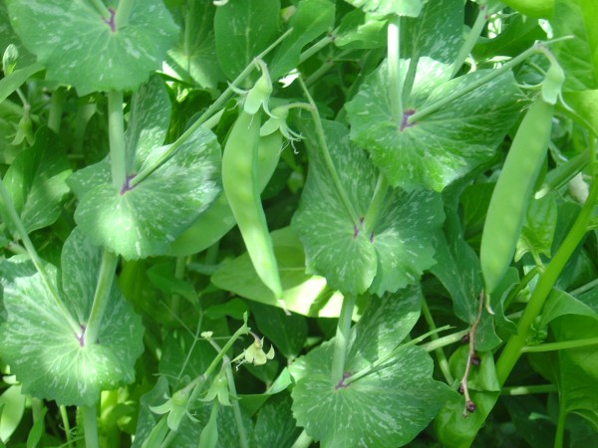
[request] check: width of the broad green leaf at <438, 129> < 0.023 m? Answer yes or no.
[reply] no
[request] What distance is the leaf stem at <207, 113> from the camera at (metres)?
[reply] 0.418 m
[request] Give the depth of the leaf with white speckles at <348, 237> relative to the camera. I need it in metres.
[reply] 0.442 m
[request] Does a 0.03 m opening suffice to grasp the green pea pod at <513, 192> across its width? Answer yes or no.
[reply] yes
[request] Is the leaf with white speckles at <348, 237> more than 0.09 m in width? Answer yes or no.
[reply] no
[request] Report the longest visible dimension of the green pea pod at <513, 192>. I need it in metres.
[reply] 0.069 m
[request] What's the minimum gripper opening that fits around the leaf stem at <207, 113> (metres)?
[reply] 0.003 m
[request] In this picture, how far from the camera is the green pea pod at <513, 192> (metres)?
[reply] 0.397 m
